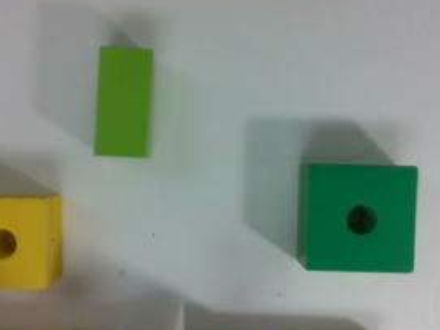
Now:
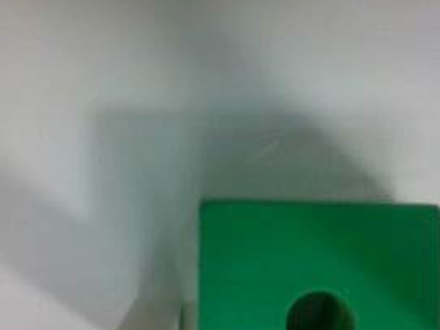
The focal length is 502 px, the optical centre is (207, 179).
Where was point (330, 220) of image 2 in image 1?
[367, 173]
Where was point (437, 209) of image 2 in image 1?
[416, 168]
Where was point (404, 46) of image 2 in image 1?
[403, 88]
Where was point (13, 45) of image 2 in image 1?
[208, 86]
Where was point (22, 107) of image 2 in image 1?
[212, 117]
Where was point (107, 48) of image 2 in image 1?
[254, 88]
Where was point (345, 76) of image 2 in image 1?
[373, 103]
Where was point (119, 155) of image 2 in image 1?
[259, 141]
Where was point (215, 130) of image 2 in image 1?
[307, 129]
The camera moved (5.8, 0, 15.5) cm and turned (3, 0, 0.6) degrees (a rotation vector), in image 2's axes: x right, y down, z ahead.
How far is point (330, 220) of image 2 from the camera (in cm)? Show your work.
In image 1: (367, 173)
Lens distortion: small
Without the rotation = (367, 173) rotated by (-3, 0, -0.6) degrees = (367, 198)
Shift in x = 367 - 330 = 37 px
Pixels from centre = 367 - 207 = 160 px
Depth = (focal length × move right - pixels from centre × move ahead) / shift = (502 × 5.8 - 160 × 15.5) / 37 = (2911.6 - 2480) / 37 = 431.6 / 37 = 11.7 cm
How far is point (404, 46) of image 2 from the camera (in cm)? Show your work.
In image 1: (403, 88)
Lens distortion: small
Without the rotation = (403, 88) rotated by (-3, 0, -0.6) degrees = (401, 113)
Shift in y = 113 - 46 = 67 px
Pixels from centre = 113 - 179 = -66 px
Depth = (focal length × move down - pixels from centre × move ahead) / shift = (502 × 0 - (-66) × 15.5) / 67 = (0 - (-1023)) / 67 = 1023 / 67 = 15.3 cm
